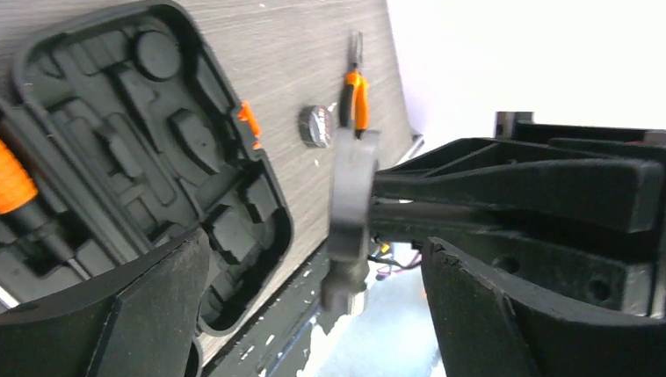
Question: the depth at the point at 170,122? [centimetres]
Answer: 29.6 centimetres

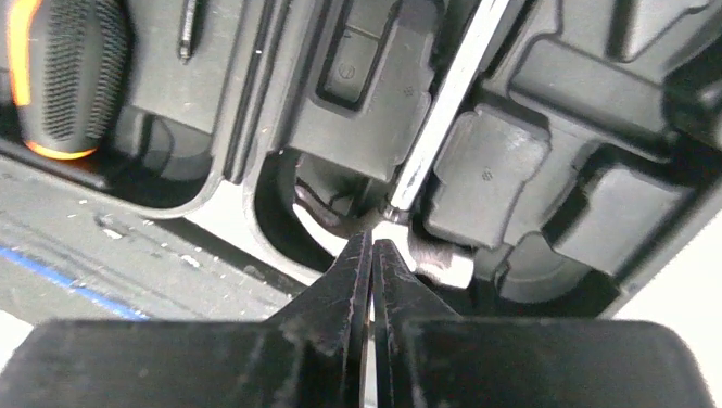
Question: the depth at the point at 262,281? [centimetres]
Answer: 22.7 centimetres

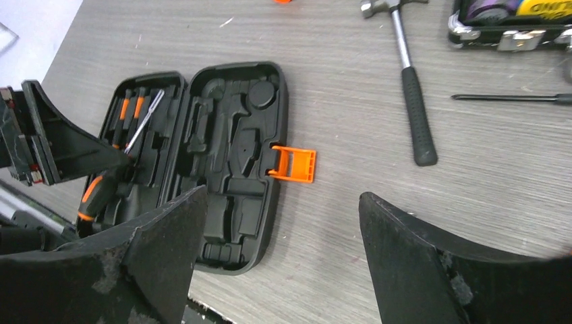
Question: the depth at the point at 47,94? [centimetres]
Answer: 59.0 centimetres

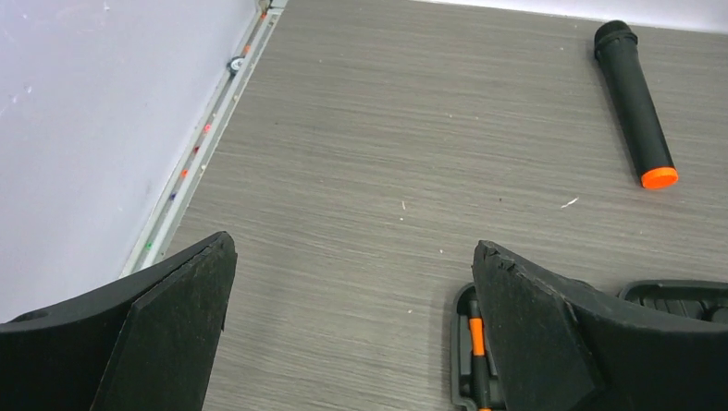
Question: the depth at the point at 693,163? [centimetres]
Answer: 46.7 centimetres

